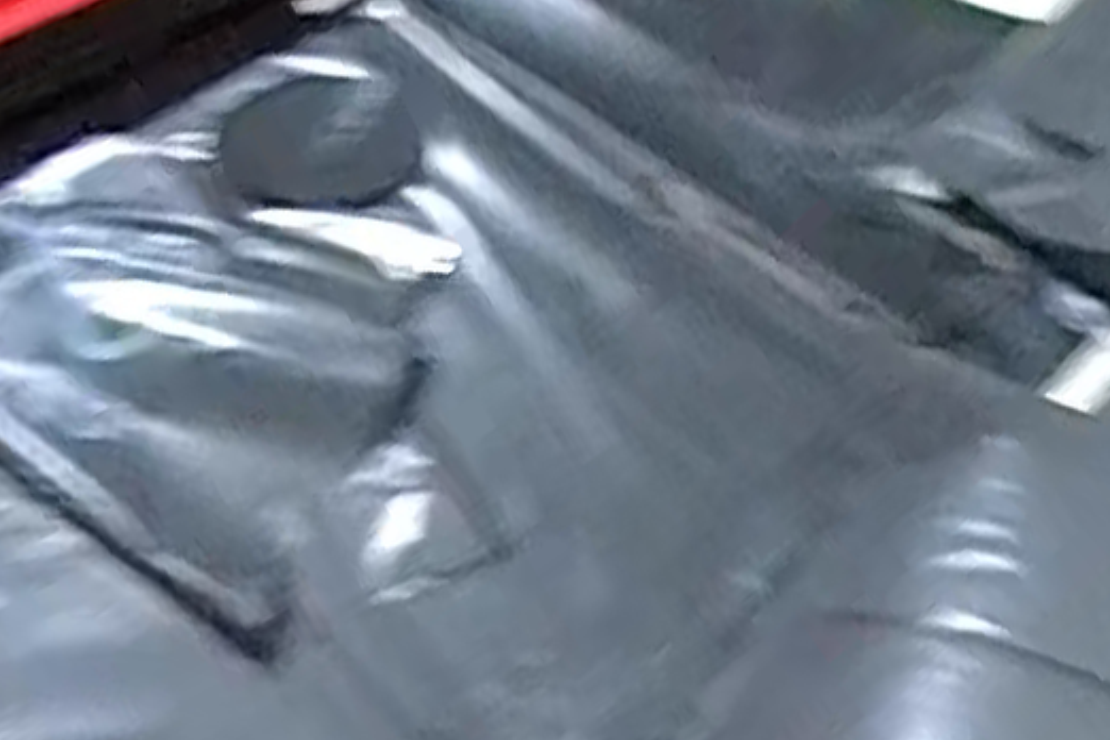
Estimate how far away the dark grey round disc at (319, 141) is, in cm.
103.4
